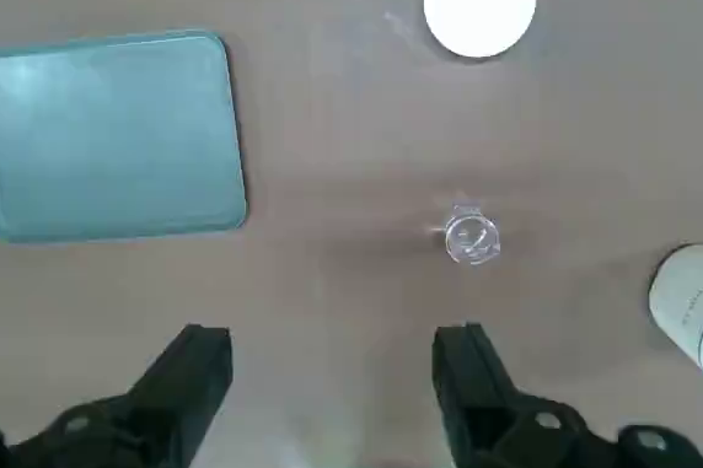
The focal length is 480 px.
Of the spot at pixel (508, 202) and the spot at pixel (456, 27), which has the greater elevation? the spot at pixel (456, 27)
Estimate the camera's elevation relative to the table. 58.7cm
